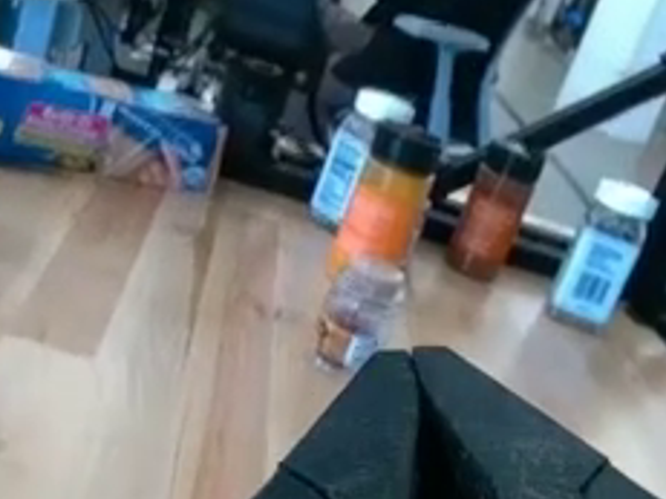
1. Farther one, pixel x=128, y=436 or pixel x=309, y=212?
pixel x=309, y=212
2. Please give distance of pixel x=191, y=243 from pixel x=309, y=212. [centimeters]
about 15.2 centimetres
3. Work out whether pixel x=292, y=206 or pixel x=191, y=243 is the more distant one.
pixel x=292, y=206
